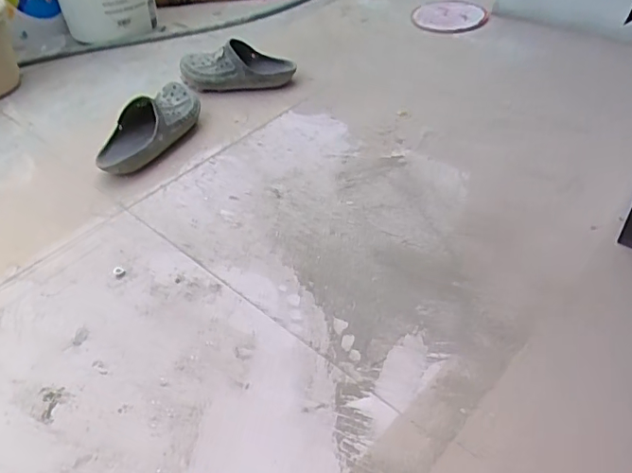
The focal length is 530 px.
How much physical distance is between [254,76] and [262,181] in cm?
28.7

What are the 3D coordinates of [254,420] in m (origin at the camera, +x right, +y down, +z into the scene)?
(-0.065, 0.195, 0.561)

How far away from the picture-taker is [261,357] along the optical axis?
0.615 meters

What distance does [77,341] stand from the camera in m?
0.654

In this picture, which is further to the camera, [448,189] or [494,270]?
[448,189]

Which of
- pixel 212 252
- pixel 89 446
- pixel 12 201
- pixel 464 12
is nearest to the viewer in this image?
pixel 89 446

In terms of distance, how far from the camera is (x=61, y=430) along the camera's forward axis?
1.863 ft

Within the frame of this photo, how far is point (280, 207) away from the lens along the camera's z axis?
805mm

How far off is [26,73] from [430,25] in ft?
3.430

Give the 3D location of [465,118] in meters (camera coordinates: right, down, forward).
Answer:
(0.265, -0.210, 0.940)

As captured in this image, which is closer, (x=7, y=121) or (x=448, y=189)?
(x=448, y=189)

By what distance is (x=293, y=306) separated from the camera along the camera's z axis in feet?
2.176

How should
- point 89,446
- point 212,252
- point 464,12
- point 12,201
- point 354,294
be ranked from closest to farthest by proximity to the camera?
point 89,446 → point 354,294 → point 212,252 → point 12,201 → point 464,12

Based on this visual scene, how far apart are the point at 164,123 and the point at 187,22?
78.7cm

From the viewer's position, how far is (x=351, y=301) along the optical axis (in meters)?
0.665

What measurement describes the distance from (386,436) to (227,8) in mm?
1523

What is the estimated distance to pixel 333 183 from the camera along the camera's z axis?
2.726 feet

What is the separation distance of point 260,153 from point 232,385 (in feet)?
1.492

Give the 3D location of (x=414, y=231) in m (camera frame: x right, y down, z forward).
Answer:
(0.139, -0.007, 0.742)

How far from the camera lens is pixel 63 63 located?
142.7cm

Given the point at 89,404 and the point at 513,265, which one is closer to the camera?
the point at 89,404

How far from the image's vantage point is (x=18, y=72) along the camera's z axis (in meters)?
1.345

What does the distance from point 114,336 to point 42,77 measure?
3.386ft
